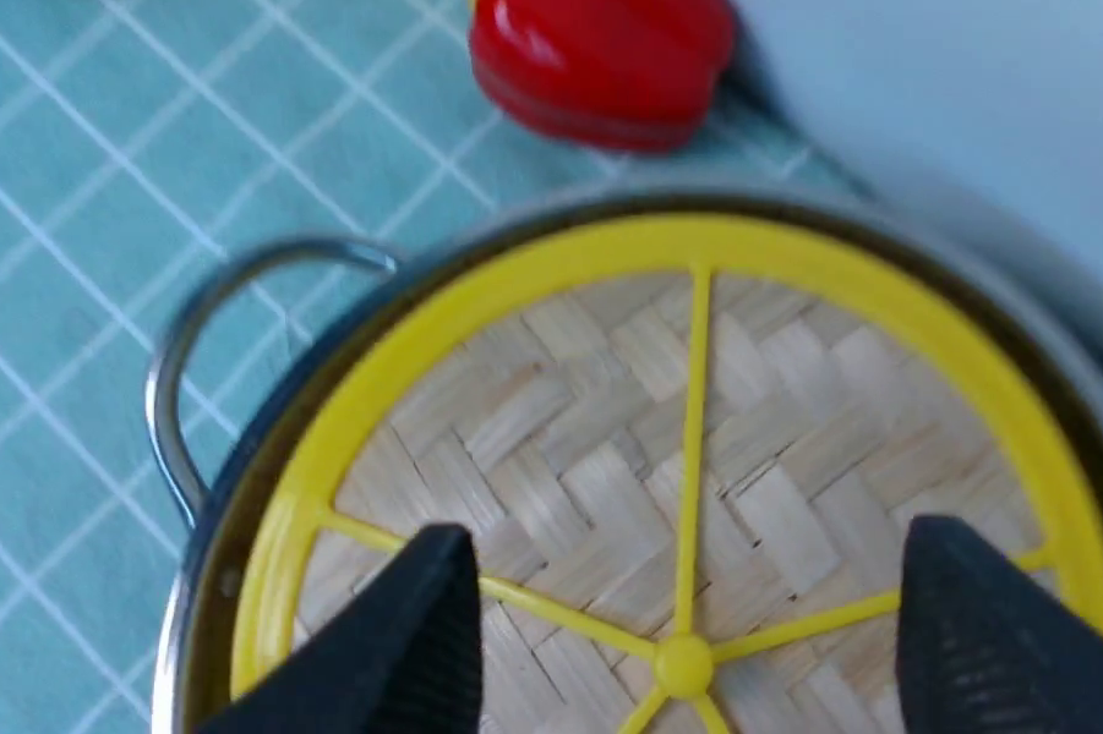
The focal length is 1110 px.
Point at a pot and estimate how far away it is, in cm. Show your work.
Location: (496, 405)
Edges: (674, 187), (681, 633)
Size in pixels = √((681 − 674)² + (633 − 187)²) = 446 px
True size ≈ 11.6 cm
Depth = focal length × true size ÷ size in pixels = 1110 × 11.6 ÷ 446 = 28.9 cm
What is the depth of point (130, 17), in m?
0.440
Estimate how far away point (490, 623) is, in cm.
25.9
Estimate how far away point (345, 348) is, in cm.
30.4
